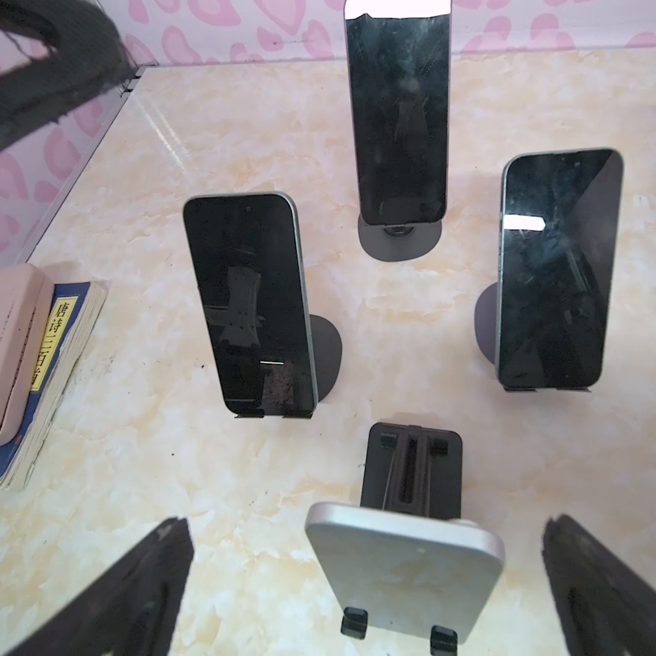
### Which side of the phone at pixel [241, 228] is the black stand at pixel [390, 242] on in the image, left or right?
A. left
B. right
B.

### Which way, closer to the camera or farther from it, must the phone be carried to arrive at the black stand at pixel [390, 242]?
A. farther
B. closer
A.

